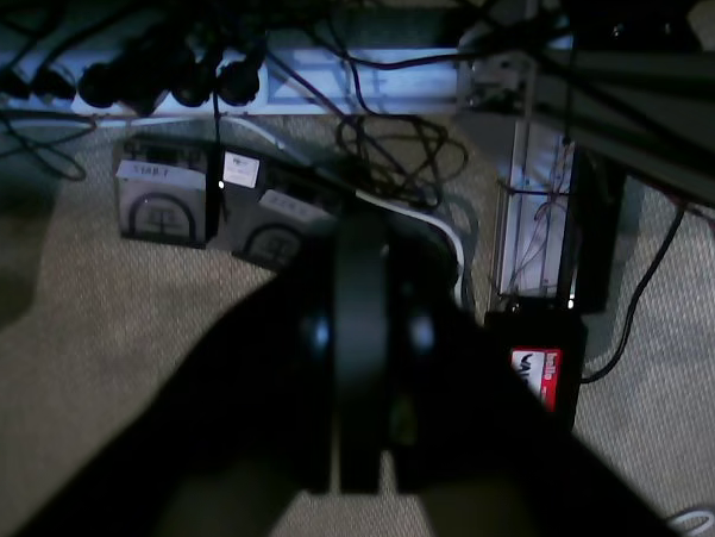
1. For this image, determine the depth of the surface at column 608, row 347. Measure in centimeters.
77.3 cm
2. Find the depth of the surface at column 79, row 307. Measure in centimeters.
75.3 cm
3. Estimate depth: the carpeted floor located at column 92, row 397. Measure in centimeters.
78.8 cm
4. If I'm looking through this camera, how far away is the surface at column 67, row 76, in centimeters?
62.0 cm
